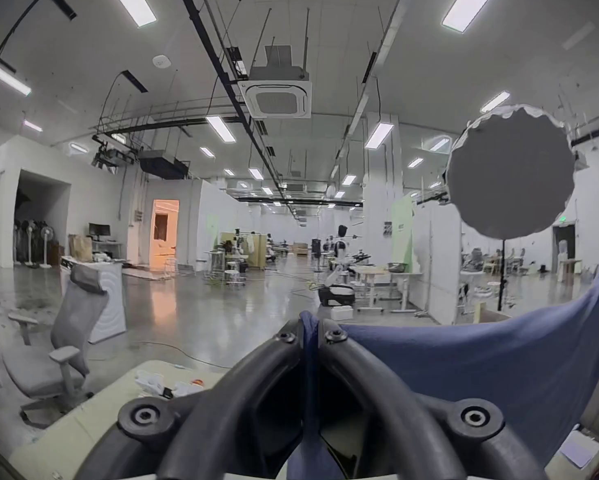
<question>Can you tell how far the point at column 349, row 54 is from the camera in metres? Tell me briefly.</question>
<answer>It's about 3.82 m away.</answer>
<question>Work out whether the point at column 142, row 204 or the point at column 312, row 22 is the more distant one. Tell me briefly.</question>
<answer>That would be the point at column 142, row 204.</answer>
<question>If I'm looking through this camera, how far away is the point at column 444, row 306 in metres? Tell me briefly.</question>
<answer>2.75 m from the camera.</answer>
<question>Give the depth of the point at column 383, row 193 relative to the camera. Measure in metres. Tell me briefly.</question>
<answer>Depth: 6.15 m.</answer>
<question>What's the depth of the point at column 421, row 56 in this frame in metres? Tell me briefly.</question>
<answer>The depth is 3.41 m.</answer>
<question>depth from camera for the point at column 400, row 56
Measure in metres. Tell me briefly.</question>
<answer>Roughly 3.58 m.</answer>
